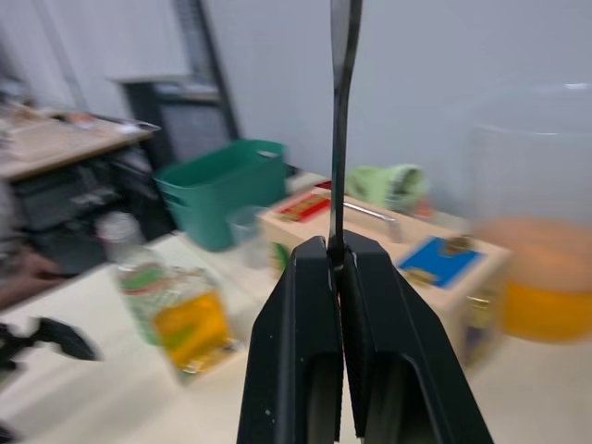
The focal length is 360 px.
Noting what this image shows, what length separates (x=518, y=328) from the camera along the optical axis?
40.8 cm

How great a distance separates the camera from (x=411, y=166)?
63.0 centimetres

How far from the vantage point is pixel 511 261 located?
38.5 centimetres

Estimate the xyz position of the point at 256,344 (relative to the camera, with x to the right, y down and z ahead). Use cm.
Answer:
(-0.7, 2.2, 6.4)

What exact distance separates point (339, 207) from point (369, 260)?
18mm

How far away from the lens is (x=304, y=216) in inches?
20.07

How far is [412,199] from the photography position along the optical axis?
0.621 metres

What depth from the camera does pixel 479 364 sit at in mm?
403

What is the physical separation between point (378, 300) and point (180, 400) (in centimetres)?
44.6

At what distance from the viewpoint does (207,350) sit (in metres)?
0.458

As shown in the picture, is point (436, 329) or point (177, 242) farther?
point (177, 242)

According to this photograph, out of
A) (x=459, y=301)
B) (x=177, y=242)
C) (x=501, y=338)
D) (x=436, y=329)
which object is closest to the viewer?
(x=436, y=329)

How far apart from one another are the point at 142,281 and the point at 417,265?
33.7cm

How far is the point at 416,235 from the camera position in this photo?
42.1cm

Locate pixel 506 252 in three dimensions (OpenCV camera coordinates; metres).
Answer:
(0.225, 0.034, 0.381)

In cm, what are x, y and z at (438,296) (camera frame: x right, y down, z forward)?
(13.1, 7.0, 32.8)

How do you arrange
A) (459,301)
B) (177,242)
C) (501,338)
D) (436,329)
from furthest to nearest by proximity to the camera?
1. (177,242)
2. (501,338)
3. (459,301)
4. (436,329)

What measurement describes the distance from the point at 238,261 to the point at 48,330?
0.348m

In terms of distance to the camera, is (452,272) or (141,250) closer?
(452,272)

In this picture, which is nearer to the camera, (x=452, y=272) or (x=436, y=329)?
(x=436, y=329)

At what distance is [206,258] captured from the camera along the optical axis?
0.714 m

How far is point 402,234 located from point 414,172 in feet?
0.802

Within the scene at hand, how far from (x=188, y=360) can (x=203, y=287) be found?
0.097 meters
